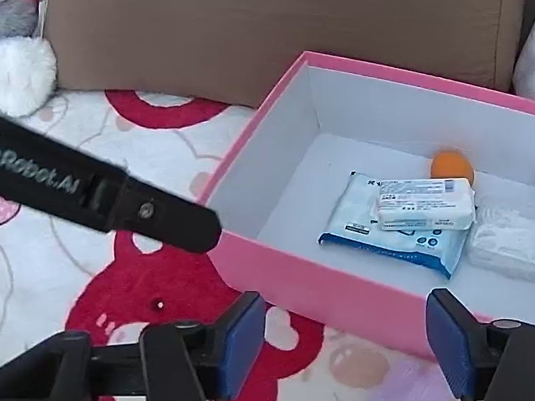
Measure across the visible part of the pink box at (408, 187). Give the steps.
Real size ~ 22.8 cm
Opposite edges: (371, 340), (435, 77)
Size in pixels = sqrt((435 - 371)**2 + (340 - 77)**2) = 271 px
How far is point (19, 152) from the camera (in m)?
0.11
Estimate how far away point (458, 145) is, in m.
0.49
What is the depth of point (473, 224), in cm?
44.0
